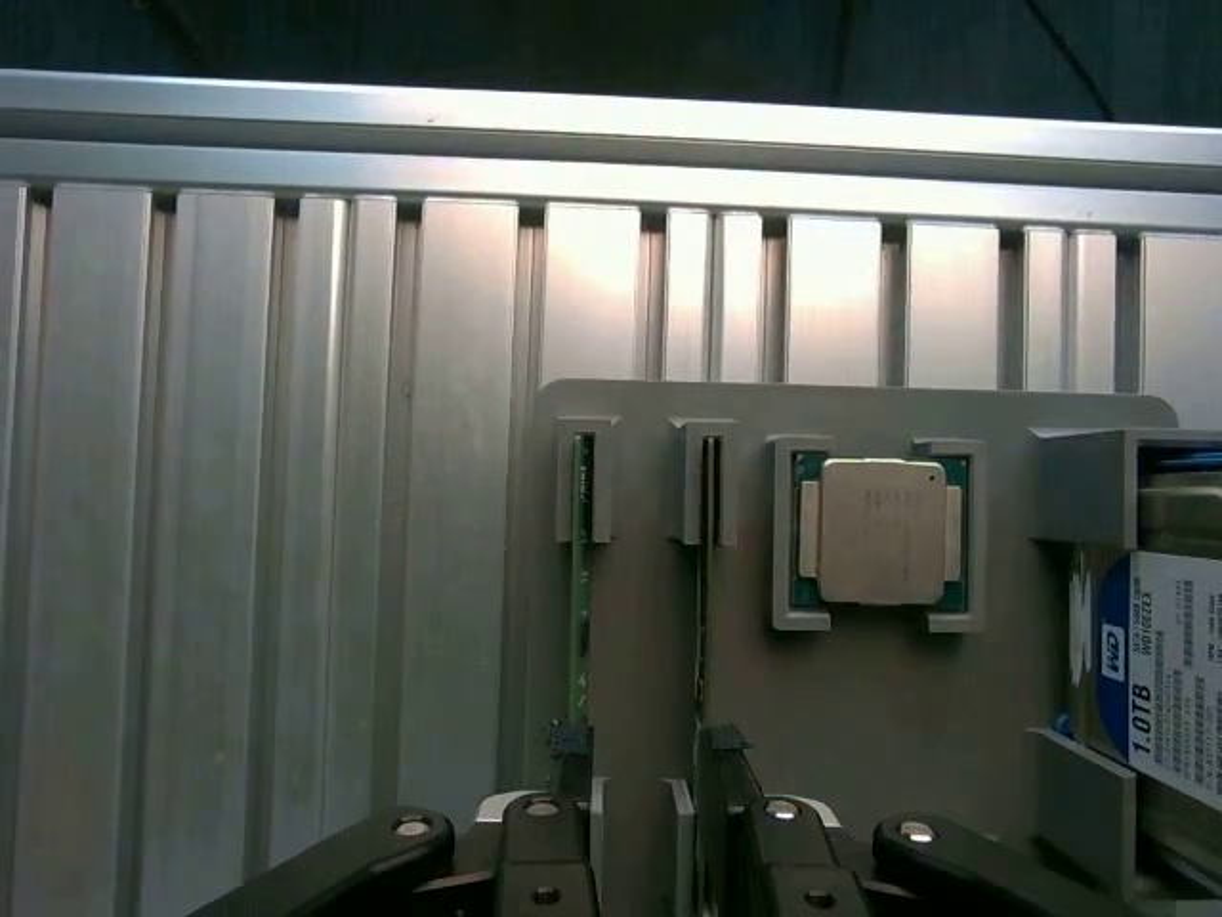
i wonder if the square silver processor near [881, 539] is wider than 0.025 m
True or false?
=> true
